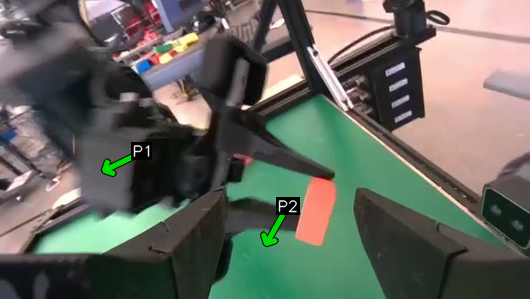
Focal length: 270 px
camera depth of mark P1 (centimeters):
15
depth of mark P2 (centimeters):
34
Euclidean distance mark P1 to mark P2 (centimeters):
24
